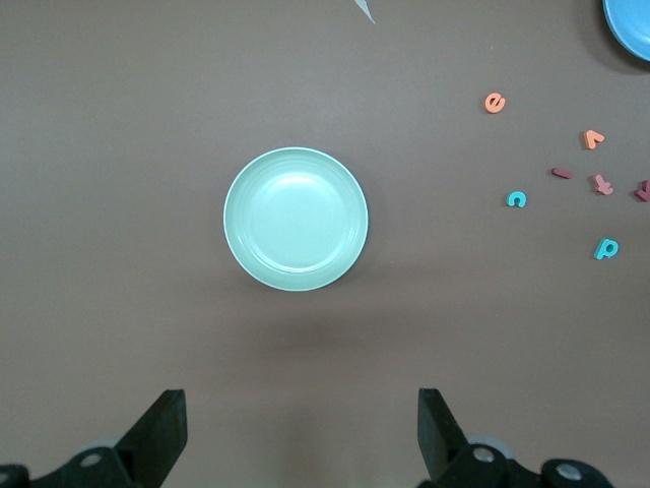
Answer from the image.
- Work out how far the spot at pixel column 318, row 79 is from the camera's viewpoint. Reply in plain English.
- 52.9 centimeters or so.
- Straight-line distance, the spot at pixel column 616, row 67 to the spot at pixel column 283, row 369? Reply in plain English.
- Best guess: 62.9 centimeters.
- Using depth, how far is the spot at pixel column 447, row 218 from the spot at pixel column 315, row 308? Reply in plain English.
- Roughly 23.1 centimeters.
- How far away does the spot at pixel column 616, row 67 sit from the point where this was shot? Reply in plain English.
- The camera is 52.5 centimeters from the spot at pixel column 616, row 67.
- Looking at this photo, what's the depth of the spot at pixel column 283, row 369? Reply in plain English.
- About 59.9 centimeters.
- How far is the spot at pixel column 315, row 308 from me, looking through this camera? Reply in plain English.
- I'd say 58.2 centimeters.
